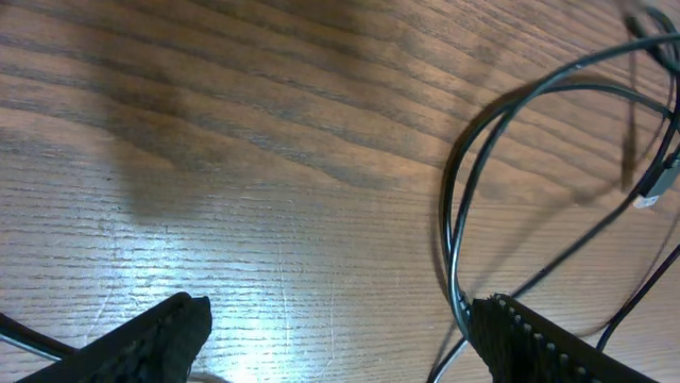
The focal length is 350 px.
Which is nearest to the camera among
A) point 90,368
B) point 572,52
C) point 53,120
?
point 90,368

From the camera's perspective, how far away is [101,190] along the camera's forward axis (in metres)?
0.132

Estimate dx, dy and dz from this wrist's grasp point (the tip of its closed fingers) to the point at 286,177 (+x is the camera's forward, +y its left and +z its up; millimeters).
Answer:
(63, 25, 41)

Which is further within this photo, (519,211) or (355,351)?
(519,211)

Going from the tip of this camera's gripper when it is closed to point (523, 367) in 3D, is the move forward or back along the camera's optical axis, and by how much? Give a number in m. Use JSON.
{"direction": "back", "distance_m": 0.017}

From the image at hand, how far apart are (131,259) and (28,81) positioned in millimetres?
73

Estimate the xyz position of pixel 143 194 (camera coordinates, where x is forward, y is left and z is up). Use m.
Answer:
(0.138, 0.080, -0.001)

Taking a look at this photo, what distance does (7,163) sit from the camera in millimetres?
120

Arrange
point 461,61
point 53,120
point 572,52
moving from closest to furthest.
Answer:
1. point 53,120
2. point 461,61
3. point 572,52

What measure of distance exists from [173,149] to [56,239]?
5.5cm

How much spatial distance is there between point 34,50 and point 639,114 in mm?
337

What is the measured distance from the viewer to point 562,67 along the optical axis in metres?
0.204

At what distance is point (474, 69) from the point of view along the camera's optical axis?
18.3 centimetres

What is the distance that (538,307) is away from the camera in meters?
0.245

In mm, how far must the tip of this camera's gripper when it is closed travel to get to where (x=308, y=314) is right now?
89

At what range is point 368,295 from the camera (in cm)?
18.8

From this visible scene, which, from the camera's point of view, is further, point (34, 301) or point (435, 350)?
point (435, 350)

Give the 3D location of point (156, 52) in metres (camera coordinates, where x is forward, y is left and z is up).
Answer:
(0.130, 0.070, 0.053)

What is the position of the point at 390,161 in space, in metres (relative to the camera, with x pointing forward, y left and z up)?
(0.176, -0.024, 0.016)

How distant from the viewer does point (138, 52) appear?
12.7 cm

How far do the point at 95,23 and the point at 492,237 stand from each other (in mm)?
221

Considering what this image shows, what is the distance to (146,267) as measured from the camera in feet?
0.473

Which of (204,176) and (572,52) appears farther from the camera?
(572,52)

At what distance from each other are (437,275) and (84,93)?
7.45 inches

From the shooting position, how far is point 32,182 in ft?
0.406

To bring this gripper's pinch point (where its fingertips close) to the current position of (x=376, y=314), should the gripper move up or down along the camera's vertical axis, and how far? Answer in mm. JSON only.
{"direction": "down", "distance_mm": 35}

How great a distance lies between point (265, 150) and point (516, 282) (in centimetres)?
18.8
